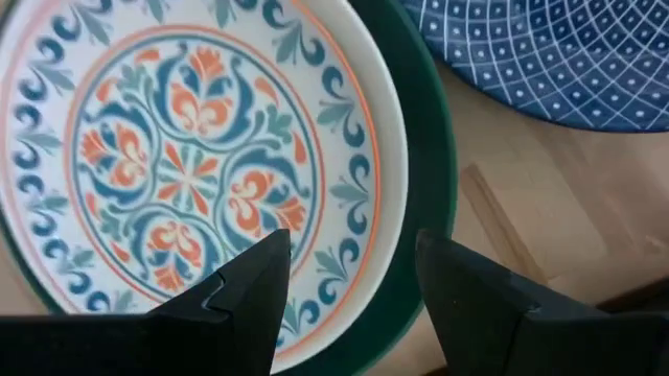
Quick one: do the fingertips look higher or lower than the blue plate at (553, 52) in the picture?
lower
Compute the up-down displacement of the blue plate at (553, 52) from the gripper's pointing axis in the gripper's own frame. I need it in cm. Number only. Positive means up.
5.8
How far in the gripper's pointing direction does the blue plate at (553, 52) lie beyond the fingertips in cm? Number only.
6.0
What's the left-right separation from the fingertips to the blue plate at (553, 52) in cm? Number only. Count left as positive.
-8.5
